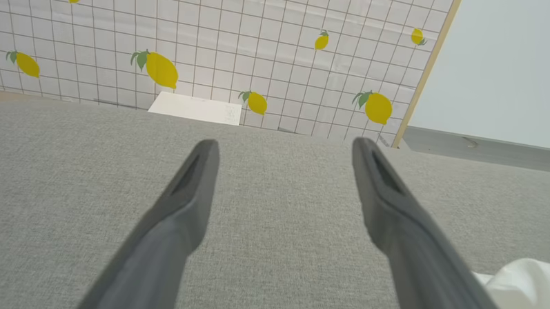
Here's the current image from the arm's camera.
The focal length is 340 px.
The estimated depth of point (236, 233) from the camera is 26 cm.
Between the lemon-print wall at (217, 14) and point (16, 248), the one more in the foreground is point (16, 248).
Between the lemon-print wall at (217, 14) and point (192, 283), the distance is 70 cm.
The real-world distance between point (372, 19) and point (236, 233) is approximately 71 cm.
